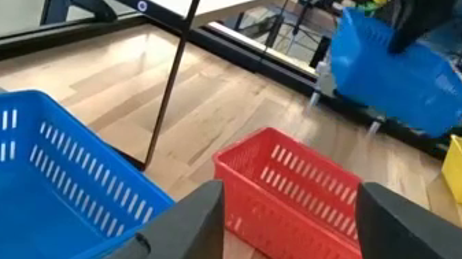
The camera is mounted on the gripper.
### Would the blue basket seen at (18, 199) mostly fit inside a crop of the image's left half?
yes

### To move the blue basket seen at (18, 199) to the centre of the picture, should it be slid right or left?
right

